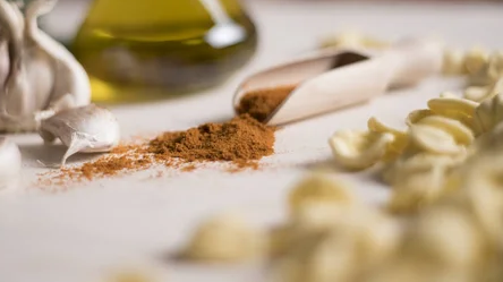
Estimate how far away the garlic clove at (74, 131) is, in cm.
39.0
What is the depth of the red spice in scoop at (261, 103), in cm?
42.8
